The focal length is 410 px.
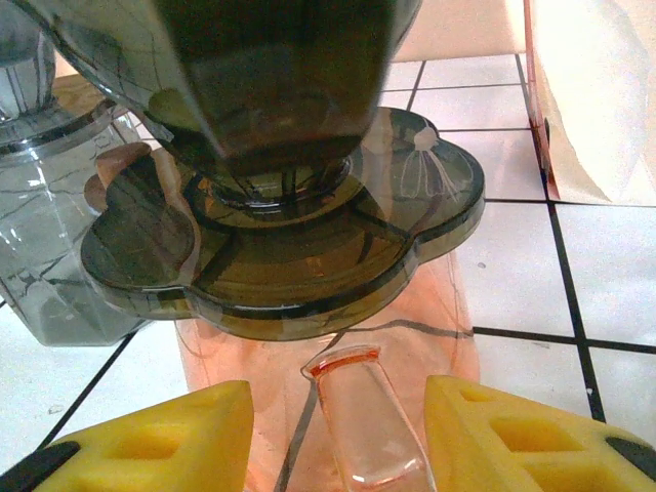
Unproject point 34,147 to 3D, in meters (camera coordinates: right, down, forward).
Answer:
(-0.101, -0.036, 0.138)

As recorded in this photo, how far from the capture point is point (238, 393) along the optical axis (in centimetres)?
8.3

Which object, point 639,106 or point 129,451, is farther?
point 639,106

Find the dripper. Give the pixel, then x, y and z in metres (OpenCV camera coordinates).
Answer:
(277,113), at (-0.008, -0.021, 0.063)

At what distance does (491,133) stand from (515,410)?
0.907 ft

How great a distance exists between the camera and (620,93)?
194 millimetres

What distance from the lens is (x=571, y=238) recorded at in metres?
0.204

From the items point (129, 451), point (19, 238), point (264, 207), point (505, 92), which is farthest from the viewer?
point (505, 92)

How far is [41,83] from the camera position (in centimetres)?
14.6

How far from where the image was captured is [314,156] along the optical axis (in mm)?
76

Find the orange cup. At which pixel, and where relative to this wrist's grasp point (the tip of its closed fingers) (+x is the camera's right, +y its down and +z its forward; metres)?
(441, 338), offset (0.045, 0.002, 0.074)

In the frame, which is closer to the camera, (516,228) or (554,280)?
(554,280)

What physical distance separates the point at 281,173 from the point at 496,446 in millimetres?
59

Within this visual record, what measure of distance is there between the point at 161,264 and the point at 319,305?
3.6 cm

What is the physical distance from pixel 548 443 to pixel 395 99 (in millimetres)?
369

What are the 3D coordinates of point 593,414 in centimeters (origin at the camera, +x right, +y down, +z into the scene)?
(9.0, 5.6, 13.6)

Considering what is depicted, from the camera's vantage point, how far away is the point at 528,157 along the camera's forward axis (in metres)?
0.272

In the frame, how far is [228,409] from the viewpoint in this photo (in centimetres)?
7.6

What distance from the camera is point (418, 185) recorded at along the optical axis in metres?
0.091
